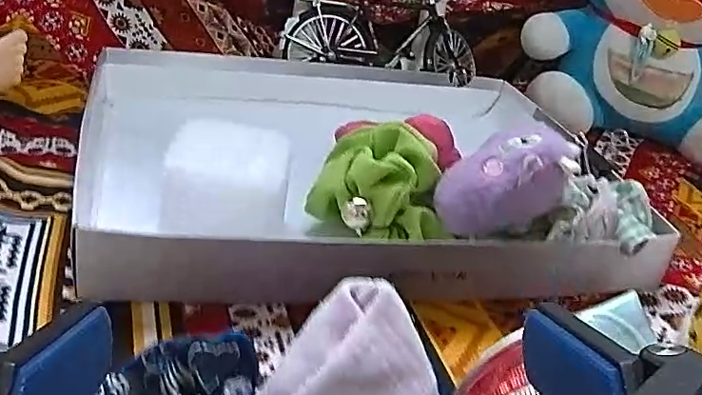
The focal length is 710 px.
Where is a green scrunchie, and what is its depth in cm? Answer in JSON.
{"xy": [386, 163], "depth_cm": 32.2}
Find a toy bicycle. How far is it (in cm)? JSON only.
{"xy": [334, 29], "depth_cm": 53.1}
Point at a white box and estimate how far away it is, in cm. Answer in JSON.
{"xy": [144, 94], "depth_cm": 45.9}
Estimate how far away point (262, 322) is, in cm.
28.1
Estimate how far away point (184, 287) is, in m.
0.278
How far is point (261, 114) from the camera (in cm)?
46.2
